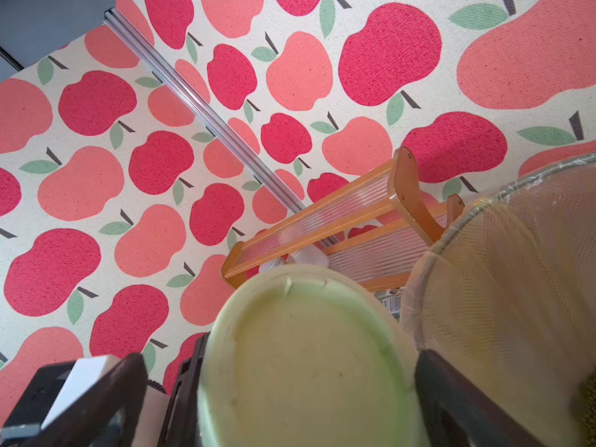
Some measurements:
<question>Given pixel (93, 428) and the bin liner at (549, 270), return the one farther from the camera. Answer in a sentence.</question>
<answer>For pixel (93, 428) versus the bin liner at (549, 270), the deeper object is the bin liner at (549, 270).</answer>
<question>Given pixel (24, 419) and pixel (371, 53), return the one farther from the camera. Answer in a sentence.</question>
<answer>For pixel (24, 419) versus pixel (371, 53), the deeper object is pixel (371, 53).</answer>
<question>Given pixel (238, 21) and pixel (104, 172), return the one farther from the camera. Answer in a sentence.</question>
<answer>For pixel (238, 21) versus pixel (104, 172), the deeper object is pixel (104, 172).</answer>
<question>Given pixel (429, 154) and pixel (484, 368), return the one farther from the camera. Answer in a sentence.</question>
<answer>For pixel (429, 154) versus pixel (484, 368), the deeper object is pixel (429, 154).</answer>
<question>What is the Euclidean distance between pixel (371, 53) and the bin liner at (549, 270)? Roughly is fine. Answer in a sentence.</question>
<answer>Going straight from pixel (371, 53) to the bin liner at (549, 270) covers 40 centimeters.</answer>
<question>Please compute the straight-line distance between pixel (93, 428) and pixel (24, 419). Roughly is fine. Answer in a sentence.</question>
<answer>The distance of pixel (93, 428) from pixel (24, 419) is about 7 centimeters.</answer>
